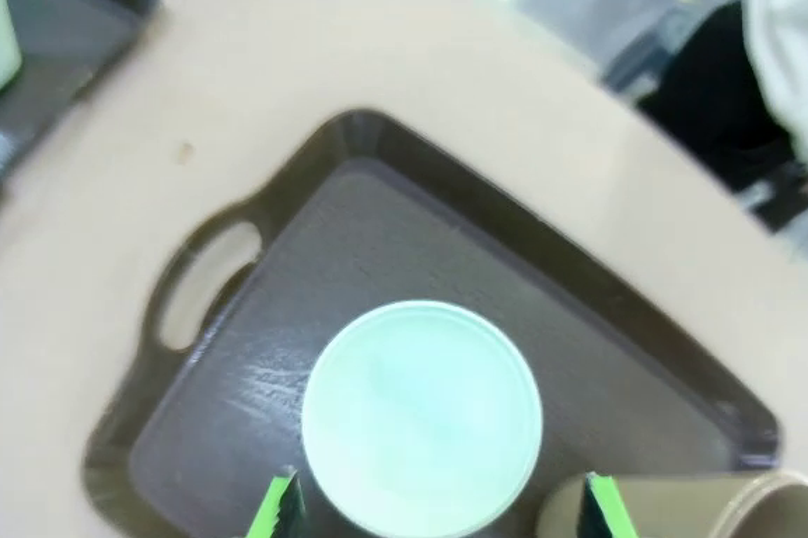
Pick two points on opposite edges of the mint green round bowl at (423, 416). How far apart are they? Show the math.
Real size ≈ 11.1 cm
Edge pixels: (303, 422), (541, 422)
Size in pixels = 541 − 303 = 238 px
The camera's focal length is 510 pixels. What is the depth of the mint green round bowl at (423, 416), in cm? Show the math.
Depth = focal length × real size / size in pixels = 510 × 11.1 / 238 = 23.8 cm
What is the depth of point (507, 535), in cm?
28.4
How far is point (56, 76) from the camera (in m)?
0.27
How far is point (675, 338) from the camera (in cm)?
30.3
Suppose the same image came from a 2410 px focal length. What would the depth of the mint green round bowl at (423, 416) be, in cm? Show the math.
Depth = focal length × real size / size in pixels = 2410 × 11.1 / 238 = 112.4 cm
